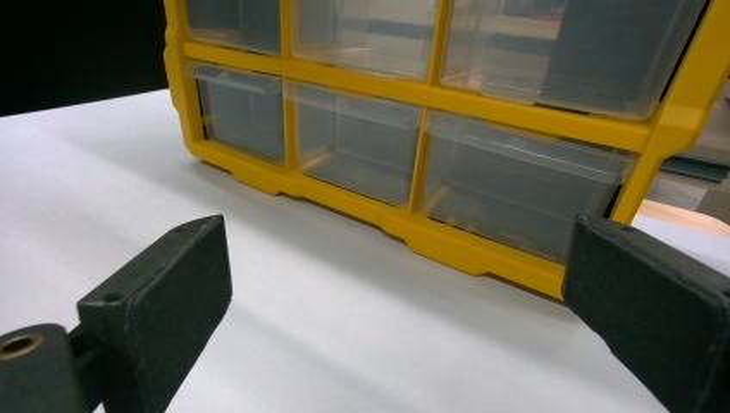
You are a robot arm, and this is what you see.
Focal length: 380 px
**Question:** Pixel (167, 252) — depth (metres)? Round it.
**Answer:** Around 0.07 metres.

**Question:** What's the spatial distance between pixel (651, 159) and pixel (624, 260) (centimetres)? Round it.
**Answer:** Around 14 centimetres.

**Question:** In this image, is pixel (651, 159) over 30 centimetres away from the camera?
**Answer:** No.

